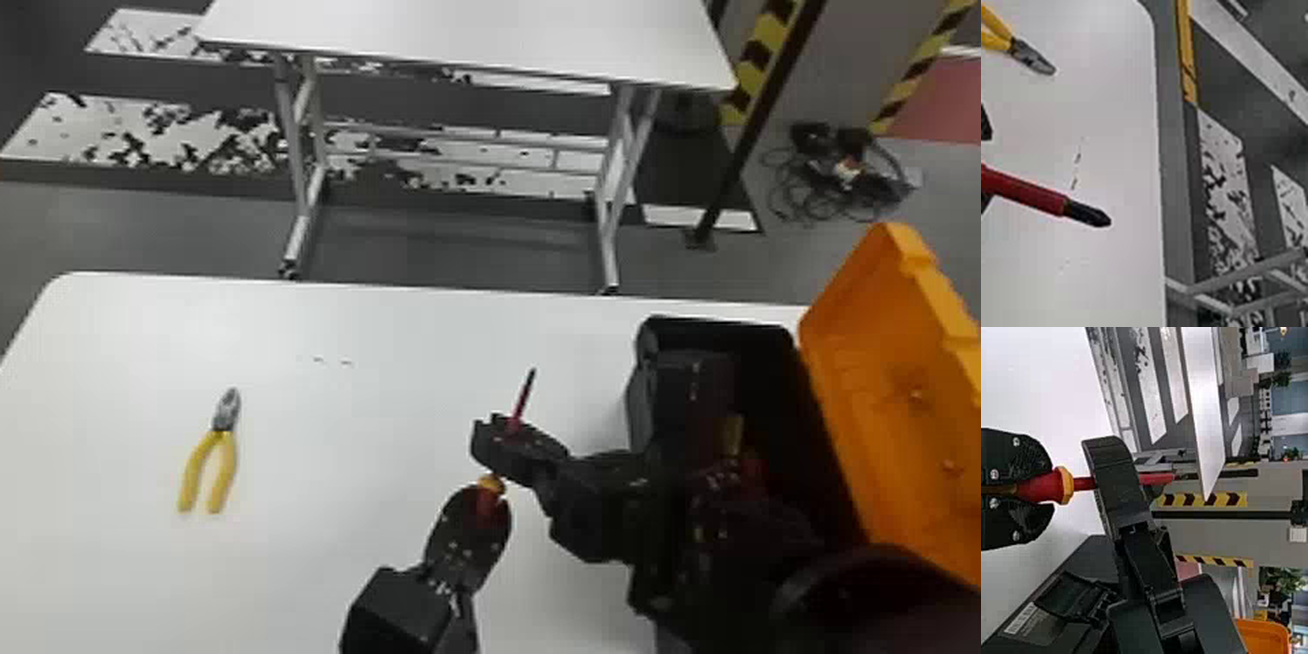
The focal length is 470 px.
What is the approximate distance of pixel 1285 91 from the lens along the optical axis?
3.795m

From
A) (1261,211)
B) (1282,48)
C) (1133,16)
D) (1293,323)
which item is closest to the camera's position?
(1133,16)

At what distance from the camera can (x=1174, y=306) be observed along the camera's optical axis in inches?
66.99

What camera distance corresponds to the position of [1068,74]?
0.587 meters

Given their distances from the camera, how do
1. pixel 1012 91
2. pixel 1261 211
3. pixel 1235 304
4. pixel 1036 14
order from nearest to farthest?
pixel 1012 91 → pixel 1036 14 → pixel 1235 304 → pixel 1261 211

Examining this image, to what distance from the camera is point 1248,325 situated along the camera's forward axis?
1.986 meters

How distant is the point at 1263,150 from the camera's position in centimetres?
293.1

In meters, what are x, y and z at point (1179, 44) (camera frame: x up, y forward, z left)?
(0.697, 2.731, -0.200)

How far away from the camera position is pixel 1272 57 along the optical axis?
3996 millimetres

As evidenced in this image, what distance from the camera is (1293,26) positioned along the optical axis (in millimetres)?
5097

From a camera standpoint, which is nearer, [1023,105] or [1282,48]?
[1023,105]

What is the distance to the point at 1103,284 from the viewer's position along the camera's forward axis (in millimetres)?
481

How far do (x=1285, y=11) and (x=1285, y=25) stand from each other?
1.078 ft

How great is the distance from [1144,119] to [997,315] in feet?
1.182

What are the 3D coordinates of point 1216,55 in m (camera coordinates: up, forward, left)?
(0.711, 3.067, -0.466)

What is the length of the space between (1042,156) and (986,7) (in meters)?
0.179

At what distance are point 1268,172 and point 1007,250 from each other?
101.33 inches

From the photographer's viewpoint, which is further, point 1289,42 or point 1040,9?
point 1289,42

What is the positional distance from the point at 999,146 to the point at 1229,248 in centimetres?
182.0

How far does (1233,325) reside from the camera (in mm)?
1910

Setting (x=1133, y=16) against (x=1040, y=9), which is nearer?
(x=1040, y=9)

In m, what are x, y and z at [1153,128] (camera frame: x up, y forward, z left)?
(0.050, 0.674, -0.012)

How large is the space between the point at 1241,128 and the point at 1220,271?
1082 millimetres
